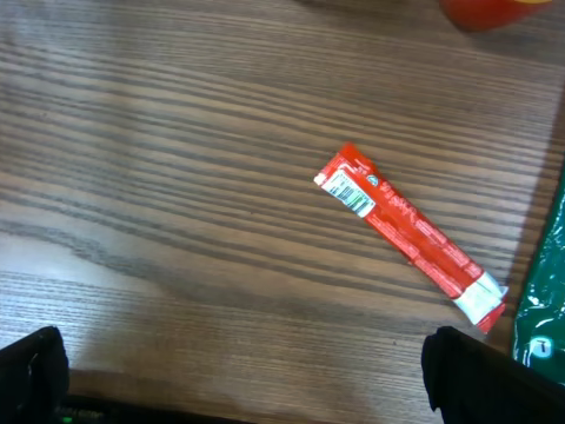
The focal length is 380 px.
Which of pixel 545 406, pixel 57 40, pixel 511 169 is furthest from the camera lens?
pixel 511 169

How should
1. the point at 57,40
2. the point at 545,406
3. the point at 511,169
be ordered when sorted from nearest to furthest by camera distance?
1. the point at 545,406
2. the point at 57,40
3. the point at 511,169

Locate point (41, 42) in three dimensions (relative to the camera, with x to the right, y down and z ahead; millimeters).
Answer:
(-153, -107, 229)

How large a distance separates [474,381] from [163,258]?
0.678 ft

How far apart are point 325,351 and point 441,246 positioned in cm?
10.4

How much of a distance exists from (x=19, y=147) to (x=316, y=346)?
9.40 inches

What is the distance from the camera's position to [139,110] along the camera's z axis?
238mm

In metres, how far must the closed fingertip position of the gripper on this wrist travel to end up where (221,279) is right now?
0.164

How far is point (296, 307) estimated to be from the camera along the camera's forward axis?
26.1 cm

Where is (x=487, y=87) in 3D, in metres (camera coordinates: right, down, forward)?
(0.129, -0.079, 0.251)

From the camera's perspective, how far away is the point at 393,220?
0.823 feet

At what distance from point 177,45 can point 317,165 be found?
0.117m

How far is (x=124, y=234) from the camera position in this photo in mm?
247

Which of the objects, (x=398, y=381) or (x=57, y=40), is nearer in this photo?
(x=57, y=40)

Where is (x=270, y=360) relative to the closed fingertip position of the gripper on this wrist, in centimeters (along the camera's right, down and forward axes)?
(0.0, 6.9, 16.9)

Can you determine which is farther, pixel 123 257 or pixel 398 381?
pixel 398 381

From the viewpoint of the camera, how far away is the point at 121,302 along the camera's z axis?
253mm

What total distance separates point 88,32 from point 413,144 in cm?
21.8

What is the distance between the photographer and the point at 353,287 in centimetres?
26.1

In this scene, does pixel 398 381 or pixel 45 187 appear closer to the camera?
pixel 45 187

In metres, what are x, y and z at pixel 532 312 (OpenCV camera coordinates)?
(0.163, 0.066, 0.262)

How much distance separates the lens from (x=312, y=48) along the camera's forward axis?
0.241m

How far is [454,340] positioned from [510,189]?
0.205m

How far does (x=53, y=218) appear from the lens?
24.3 centimetres

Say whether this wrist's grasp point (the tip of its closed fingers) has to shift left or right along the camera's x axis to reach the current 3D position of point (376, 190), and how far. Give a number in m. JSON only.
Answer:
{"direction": "right", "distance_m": 0.068}

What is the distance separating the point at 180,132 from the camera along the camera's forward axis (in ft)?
0.793

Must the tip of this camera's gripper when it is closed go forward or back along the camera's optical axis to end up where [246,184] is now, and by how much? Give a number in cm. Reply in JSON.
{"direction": "forward", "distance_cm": 15.4}
